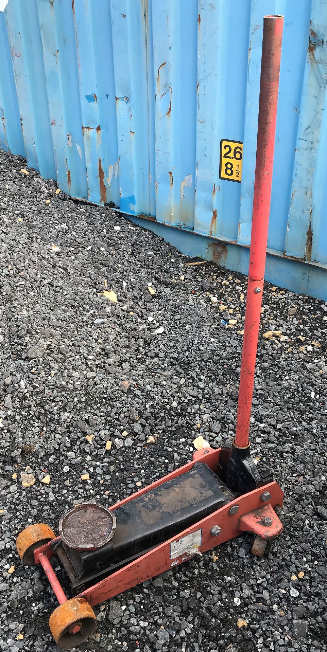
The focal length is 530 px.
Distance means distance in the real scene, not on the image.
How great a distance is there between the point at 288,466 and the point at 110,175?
3.47 metres

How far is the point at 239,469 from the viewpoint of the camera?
2762mm

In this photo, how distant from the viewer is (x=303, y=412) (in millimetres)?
3570

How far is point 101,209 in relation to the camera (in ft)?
18.2

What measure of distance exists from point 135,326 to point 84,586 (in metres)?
2.26

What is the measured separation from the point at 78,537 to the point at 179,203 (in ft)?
11.1

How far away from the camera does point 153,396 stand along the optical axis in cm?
370

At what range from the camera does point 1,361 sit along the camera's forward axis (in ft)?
12.5

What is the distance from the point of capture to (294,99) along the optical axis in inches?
156

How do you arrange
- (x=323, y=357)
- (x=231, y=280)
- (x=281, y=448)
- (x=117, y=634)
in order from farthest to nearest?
(x=231, y=280) > (x=323, y=357) > (x=281, y=448) > (x=117, y=634)

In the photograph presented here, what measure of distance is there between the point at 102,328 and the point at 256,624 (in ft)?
7.92

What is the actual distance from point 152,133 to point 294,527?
3591 millimetres

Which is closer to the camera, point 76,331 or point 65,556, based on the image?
point 65,556

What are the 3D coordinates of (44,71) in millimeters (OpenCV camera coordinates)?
(-1211, -2593, 5383)

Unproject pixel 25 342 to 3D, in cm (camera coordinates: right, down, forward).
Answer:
(-103, 13, 394)

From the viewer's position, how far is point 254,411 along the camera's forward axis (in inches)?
141

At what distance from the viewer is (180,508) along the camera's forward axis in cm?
264

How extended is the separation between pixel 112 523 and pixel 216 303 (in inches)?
101

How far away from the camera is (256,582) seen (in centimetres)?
264

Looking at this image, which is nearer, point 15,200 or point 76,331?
point 76,331

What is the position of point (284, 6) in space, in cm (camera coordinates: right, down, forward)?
(86, -228, 377)

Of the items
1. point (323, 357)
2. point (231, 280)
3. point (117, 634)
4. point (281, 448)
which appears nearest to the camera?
point (117, 634)
